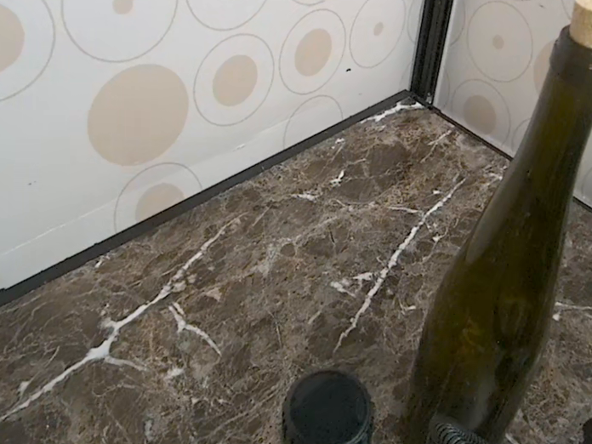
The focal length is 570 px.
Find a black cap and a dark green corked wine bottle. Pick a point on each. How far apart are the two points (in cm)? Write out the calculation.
Black cap: pixel (329, 426), depth ≈ 17.0 cm
Dark green corked wine bottle: pixel (506, 283), depth ≈ 31.2 cm
Offset across the image ≈ 8.9 cm
Depth offset = 31.2 − 17.0 = 14.2 cm
Distance = √(offset across the image² + depth offset²) = √(8.9² + 14.2²) = 16.8 cm
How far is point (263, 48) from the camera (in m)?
0.641
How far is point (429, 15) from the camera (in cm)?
80.9
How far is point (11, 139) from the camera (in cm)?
48.9
